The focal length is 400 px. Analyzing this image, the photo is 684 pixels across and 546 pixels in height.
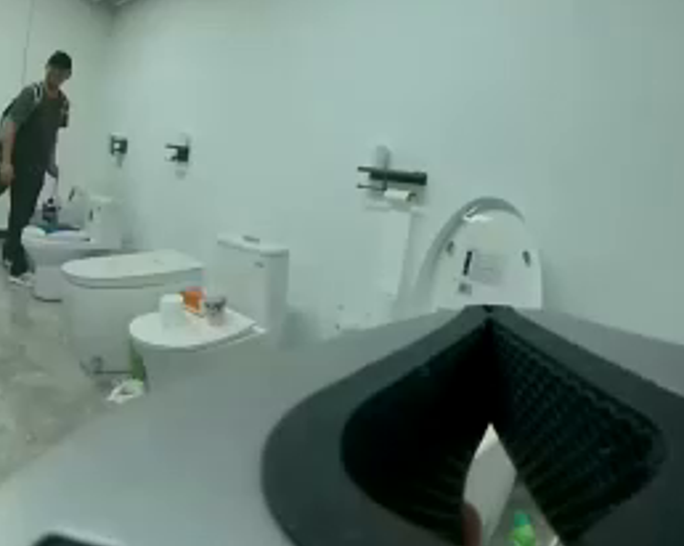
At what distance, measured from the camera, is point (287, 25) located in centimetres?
203.0

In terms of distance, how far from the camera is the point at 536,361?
8.8 cm

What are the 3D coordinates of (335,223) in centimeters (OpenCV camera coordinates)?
(-3.4, -21.9, 189.7)

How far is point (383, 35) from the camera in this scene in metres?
1.609

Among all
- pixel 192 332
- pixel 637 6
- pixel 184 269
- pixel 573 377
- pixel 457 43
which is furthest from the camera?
pixel 184 269

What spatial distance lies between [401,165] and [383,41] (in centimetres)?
60.0

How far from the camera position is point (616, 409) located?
0.209 ft

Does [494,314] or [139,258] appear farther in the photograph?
[139,258]

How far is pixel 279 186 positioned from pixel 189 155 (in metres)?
0.978

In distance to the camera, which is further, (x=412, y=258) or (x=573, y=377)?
(x=412, y=258)

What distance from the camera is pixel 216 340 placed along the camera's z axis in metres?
1.594

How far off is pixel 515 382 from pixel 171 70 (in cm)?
349.7

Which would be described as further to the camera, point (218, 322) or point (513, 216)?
point (218, 322)

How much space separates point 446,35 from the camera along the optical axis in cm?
139.6

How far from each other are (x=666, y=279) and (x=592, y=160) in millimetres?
471

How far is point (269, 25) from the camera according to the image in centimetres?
213.8

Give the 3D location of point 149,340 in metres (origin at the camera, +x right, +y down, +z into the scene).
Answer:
(-0.668, 0.257, 1.508)

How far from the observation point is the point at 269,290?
174.9cm

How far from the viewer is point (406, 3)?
4.937ft

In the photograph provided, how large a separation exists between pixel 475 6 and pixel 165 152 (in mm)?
2458

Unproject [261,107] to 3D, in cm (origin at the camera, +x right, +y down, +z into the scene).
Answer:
(-49.3, -88.7, 220.1)

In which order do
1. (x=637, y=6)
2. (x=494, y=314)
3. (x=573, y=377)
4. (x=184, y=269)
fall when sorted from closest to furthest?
1. (x=573, y=377)
2. (x=494, y=314)
3. (x=637, y=6)
4. (x=184, y=269)

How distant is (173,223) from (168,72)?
3.845 ft
